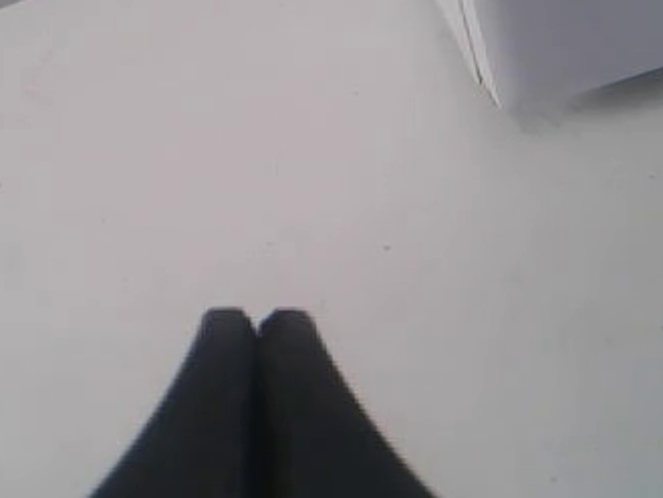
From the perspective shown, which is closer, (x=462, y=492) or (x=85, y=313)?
(x=462, y=492)

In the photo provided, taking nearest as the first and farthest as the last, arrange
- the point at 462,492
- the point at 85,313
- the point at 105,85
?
the point at 462,492
the point at 85,313
the point at 105,85

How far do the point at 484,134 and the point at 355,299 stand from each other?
9.8cm

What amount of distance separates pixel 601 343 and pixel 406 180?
0.363 feet

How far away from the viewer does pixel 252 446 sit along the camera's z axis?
3.65 inches

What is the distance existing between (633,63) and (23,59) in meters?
0.377

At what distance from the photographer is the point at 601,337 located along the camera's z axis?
30.8 cm

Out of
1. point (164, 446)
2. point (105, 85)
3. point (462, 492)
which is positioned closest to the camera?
point (164, 446)

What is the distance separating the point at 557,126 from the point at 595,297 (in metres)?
0.094

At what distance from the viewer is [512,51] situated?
353 millimetres

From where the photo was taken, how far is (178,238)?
402mm

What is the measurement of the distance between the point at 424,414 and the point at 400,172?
4.77 inches

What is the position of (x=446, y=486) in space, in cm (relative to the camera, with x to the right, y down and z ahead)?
(3.0, 6.3, 28.2)

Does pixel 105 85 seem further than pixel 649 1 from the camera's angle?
Yes

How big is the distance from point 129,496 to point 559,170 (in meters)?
0.311

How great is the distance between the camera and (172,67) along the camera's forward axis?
524 mm

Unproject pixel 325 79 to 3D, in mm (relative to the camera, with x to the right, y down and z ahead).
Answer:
(-2, -80, 465)

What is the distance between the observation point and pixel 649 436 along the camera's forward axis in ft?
0.914

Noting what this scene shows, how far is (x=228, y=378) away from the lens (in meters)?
0.099

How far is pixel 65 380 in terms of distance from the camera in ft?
1.166

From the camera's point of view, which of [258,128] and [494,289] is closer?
[494,289]

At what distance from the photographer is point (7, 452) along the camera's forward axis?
1.102 ft

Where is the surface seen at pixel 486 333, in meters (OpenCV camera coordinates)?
(0.048, 0.025, 0.320)
